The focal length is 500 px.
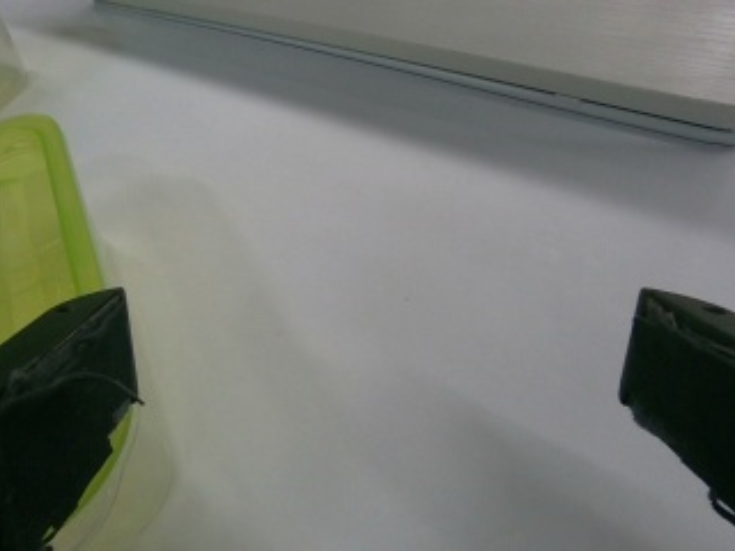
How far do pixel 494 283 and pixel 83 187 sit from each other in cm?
18.5

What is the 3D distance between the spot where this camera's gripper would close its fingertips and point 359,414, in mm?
41

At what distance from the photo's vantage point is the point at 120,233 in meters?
0.197

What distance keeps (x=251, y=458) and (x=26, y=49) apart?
32.9cm

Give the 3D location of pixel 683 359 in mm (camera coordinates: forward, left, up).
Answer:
(77, -47, -12)

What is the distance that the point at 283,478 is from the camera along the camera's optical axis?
0.431 feet

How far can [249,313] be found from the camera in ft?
0.540

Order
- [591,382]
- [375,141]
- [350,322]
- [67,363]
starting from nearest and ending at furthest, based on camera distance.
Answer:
[67,363] → [591,382] → [350,322] → [375,141]

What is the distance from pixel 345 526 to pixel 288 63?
218 millimetres

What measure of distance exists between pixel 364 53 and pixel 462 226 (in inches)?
4.45

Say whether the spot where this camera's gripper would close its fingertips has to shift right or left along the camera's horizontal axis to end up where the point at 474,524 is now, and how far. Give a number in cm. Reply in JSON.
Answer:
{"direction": "right", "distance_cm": 2.5}

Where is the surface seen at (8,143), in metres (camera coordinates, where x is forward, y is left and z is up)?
(0.160, 0.123, 0.045)

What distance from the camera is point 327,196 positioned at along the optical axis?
0.630 feet

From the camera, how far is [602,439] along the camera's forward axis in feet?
0.420

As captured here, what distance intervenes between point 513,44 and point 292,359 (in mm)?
155

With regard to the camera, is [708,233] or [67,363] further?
[708,233]

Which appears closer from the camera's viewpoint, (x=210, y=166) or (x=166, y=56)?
(x=210, y=166)

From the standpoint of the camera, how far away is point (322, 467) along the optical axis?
132 millimetres

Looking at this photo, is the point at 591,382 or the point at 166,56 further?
the point at 166,56

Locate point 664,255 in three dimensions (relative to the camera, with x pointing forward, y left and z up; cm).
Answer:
(15.7, -9.0, 0.6)

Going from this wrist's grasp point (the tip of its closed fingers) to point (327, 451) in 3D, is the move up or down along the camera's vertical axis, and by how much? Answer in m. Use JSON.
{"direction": "down", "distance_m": 0.039}

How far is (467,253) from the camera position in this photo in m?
0.168

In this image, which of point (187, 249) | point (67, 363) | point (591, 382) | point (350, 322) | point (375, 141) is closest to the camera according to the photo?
point (67, 363)

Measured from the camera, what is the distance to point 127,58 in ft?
0.933

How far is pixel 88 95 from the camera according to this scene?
0.877 feet

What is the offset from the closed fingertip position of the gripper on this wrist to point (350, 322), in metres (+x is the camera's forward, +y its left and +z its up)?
(0.045, 0.006, -0.006)

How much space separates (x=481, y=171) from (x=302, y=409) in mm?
109
